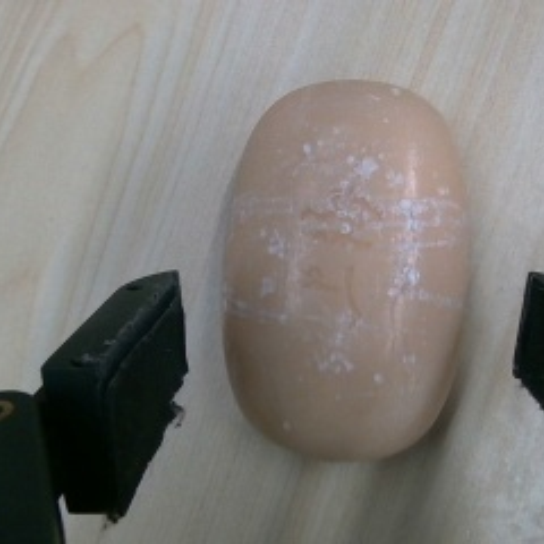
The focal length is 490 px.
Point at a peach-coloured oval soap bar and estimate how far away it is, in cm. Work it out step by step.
Location: (343, 266)
Endpoints: (333, 459), (357, 79)
Span in pixels = √((357 − 333)² + (459 − 79)²) = 381 px
True span ≈ 9.1 cm
Distance from the camera = focal length × true span / span in pixels = 490 × 9.1 / 381 = 11.7 cm
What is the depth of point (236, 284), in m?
0.115
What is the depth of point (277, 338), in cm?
11.0
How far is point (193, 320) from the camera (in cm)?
14.0
